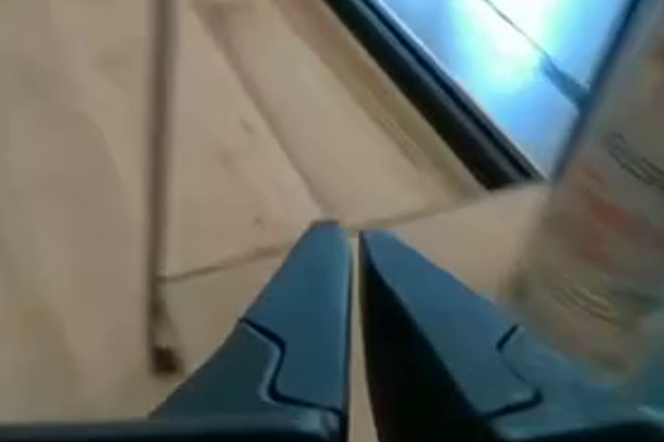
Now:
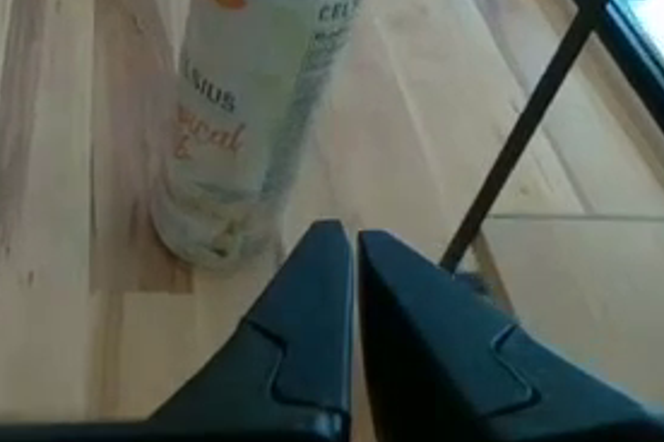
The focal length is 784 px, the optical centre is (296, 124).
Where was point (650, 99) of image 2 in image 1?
[400, 77]
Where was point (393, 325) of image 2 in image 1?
on the gripper
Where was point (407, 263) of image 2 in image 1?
on the gripper
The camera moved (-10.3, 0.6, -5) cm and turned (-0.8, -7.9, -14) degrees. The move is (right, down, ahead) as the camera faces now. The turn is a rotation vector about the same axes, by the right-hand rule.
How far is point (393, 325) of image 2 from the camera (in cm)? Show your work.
In image 1: it moves with the camera, so can't triangulate
Estimated depth ≈ 8.0 cm
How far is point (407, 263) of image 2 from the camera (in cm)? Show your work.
In image 1: it moves with the camera, so can't triangulate
Estimated depth ≈ 9.1 cm
